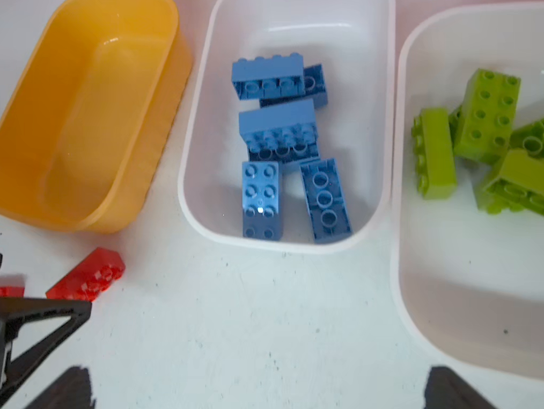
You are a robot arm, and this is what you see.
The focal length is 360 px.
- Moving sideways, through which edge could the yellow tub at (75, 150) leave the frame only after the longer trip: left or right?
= right
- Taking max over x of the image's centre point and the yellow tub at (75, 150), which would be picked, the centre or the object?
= the centre
